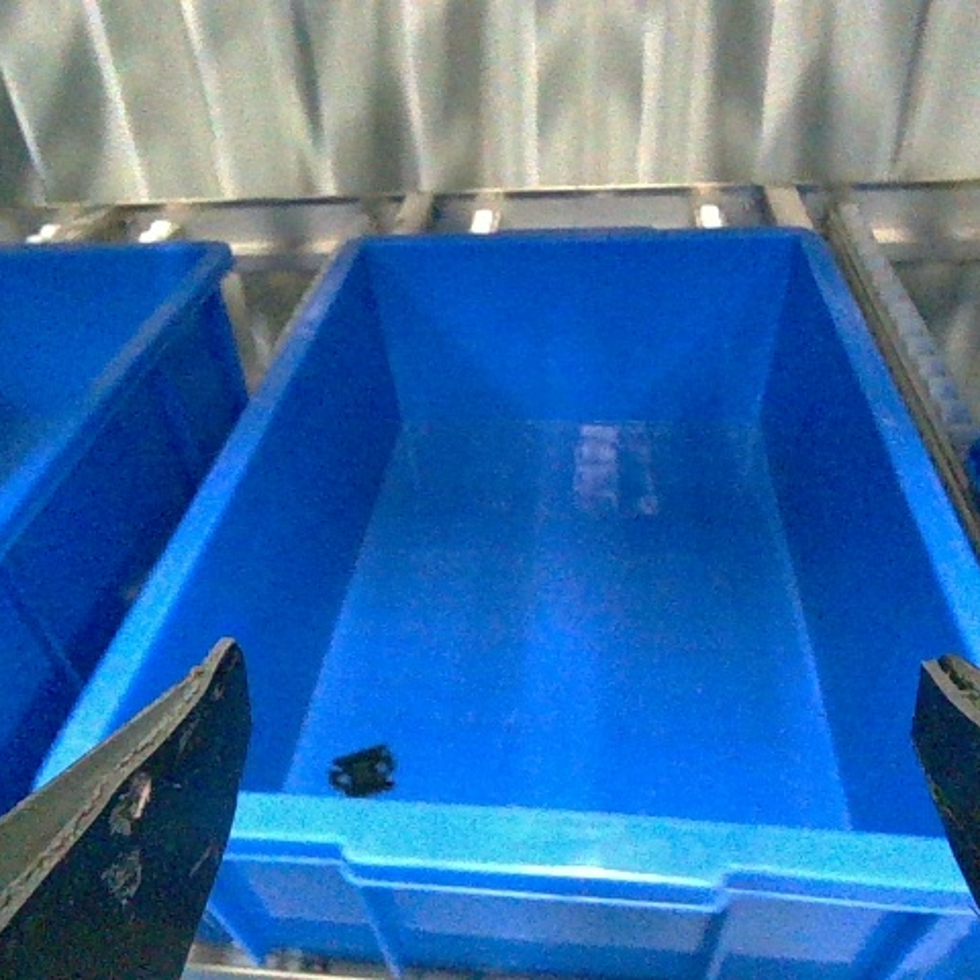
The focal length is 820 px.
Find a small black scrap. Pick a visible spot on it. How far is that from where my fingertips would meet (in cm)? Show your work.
Where the fingertips would meet: pixel (572, 682), depth ≈ 10.0 cm
Small black scrap: pixel (360, 774), depth ≈ 46.1 cm
Ahead = object depth - fingertip depth = 46.1 - 10.0 = 36.1 cm
Right of the fingertips ≈ -9.2 cm
Down from the fingertips ≈ 13.4 cm
Total distance = √(ahead² + right² + down²) = √(36.1² + (-9.2)² + 13.4²) = 39.6 cm
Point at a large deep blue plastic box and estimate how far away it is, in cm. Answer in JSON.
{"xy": [570, 519], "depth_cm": 63.6}
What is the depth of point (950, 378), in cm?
64.7
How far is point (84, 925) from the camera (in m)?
0.070
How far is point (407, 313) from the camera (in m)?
0.693
